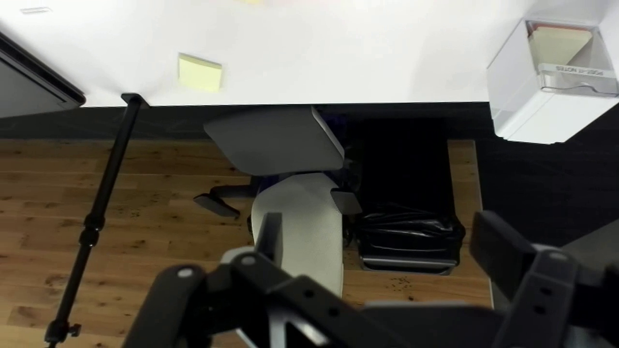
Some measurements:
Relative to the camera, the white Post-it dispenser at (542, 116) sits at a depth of 51 cm.
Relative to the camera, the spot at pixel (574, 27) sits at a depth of 52 cm.
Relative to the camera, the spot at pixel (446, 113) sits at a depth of 197 cm.
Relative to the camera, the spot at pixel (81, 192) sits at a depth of 268 cm.
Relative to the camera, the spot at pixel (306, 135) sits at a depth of 142 cm.
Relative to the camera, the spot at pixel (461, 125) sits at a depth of 205 cm.
